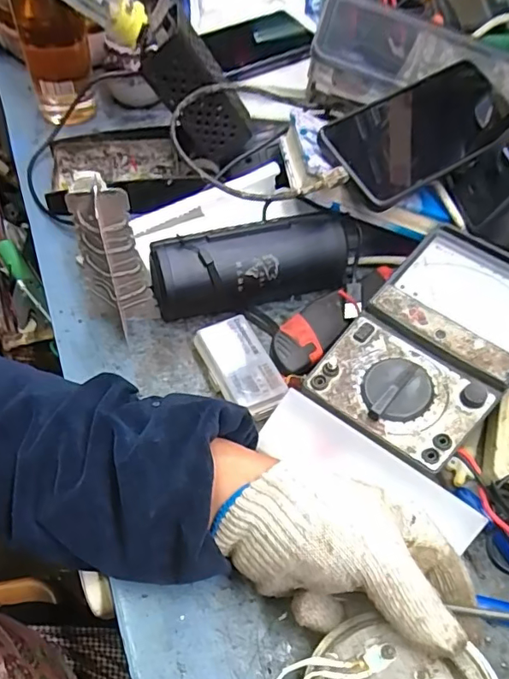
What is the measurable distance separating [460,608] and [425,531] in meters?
0.05

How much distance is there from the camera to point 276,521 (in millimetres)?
245

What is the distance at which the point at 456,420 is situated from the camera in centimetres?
34.6

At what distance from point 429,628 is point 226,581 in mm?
130

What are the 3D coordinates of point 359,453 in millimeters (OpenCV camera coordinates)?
(68, 78, 332)

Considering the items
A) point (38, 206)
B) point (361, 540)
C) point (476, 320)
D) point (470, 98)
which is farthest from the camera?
point (470, 98)

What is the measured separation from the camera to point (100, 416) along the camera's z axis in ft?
0.92

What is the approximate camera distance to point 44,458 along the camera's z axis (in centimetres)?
27.1

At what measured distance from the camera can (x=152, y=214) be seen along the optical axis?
46.4 centimetres

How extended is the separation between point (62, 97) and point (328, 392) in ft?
1.37

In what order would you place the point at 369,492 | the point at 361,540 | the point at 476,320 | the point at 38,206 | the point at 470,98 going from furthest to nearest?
the point at 470,98 → the point at 38,206 → the point at 476,320 → the point at 369,492 → the point at 361,540

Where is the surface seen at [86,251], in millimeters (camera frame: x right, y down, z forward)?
(-117, -53, 375)

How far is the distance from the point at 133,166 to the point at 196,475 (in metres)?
0.39

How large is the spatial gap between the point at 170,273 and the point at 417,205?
20.3 centimetres

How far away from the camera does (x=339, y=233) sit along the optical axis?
1.473 ft

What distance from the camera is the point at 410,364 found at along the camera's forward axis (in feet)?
1.21

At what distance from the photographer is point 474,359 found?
364 mm

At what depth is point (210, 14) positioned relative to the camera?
697mm

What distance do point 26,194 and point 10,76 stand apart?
0.22 metres

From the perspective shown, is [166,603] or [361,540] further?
[166,603]

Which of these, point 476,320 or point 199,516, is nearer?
point 199,516

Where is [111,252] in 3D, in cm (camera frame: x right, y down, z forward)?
(-9.7, -5.1, 36.4)

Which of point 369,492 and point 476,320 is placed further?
point 476,320
